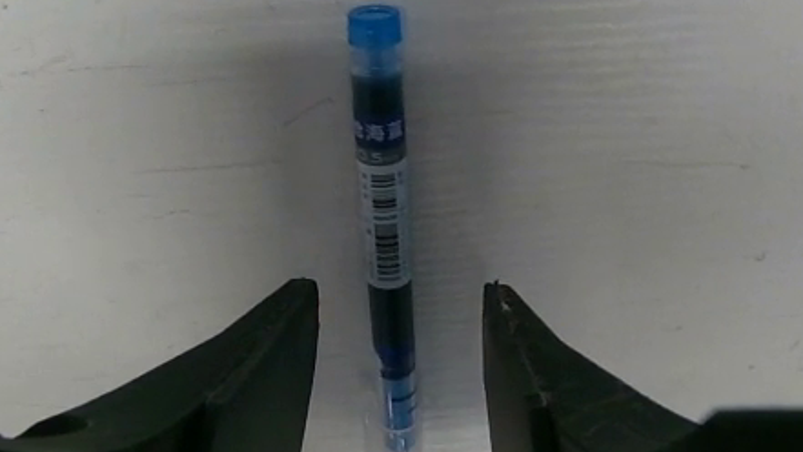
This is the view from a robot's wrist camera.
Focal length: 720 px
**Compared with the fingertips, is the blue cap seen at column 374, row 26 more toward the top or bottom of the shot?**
Top.

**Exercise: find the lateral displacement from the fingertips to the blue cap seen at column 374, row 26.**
Left by 0.3 cm.

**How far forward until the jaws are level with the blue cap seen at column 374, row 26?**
2.2 cm.

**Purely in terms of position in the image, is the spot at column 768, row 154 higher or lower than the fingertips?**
Higher.

